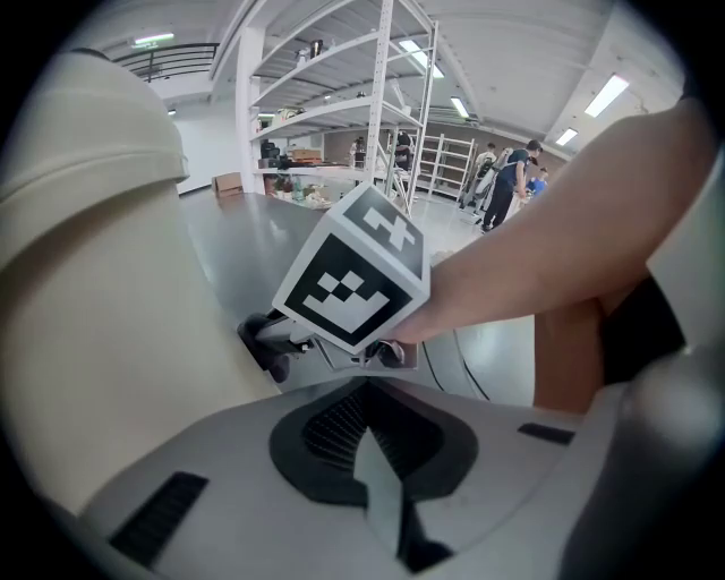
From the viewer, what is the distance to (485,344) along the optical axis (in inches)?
17.50

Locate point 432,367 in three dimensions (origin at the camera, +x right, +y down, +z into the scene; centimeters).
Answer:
(16.9, 19.0, 39.0)

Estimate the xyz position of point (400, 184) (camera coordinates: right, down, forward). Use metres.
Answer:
(0.260, -0.780, 1.107)

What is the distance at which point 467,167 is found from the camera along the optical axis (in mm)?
4043

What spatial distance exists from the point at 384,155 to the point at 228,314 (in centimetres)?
111.6

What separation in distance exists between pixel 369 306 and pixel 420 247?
0.159 ft

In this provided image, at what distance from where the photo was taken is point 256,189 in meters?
1.881

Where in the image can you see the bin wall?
(102, 306)

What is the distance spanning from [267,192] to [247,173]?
0.398 m

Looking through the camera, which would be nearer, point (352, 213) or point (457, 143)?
point (352, 213)

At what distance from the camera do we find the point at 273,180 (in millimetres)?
1961

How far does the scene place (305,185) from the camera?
1975 millimetres

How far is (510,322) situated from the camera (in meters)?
0.518

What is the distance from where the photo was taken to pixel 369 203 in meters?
0.089

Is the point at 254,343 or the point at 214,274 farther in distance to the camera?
the point at 214,274

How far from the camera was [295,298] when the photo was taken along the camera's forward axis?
3.51 inches

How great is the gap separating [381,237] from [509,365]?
1.888ft

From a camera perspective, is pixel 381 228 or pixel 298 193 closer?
pixel 381 228
